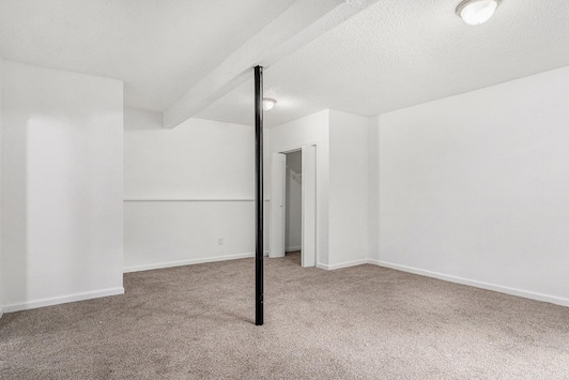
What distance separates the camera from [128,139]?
16.1ft

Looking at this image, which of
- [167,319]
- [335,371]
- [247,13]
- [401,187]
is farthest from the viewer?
[401,187]

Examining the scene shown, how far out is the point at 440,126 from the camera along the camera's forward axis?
420cm

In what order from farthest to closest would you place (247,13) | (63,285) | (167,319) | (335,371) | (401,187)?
1. (401,187)
2. (63,285)
3. (167,319)
4. (247,13)
5. (335,371)

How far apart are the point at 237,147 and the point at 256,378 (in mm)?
4468

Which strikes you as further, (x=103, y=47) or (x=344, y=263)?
(x=344, y=263)

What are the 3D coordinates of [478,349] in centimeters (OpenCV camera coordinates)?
(139, 114, 218)

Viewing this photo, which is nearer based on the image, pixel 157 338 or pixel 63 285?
pixel 157 338

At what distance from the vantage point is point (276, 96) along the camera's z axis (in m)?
4.26

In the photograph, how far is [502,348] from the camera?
219 centimetres

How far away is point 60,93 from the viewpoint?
135 inches

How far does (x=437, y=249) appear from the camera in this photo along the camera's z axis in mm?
4162

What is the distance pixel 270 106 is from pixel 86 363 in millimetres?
3502

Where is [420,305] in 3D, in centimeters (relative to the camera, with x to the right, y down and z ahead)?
(137, 116, 311)

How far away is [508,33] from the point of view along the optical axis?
2473 millimetres

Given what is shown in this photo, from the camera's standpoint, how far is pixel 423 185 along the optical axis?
4.40 m

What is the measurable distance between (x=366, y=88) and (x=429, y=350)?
2.87 metres

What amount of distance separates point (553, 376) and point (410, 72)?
9.21ft

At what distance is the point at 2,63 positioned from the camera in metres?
3.18

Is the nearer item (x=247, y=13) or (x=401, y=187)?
(x=247, y=13)

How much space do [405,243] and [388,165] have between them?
3.97ft

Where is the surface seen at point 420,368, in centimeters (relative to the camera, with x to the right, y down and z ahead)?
(86, 112, 195)

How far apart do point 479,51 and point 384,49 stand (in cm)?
87
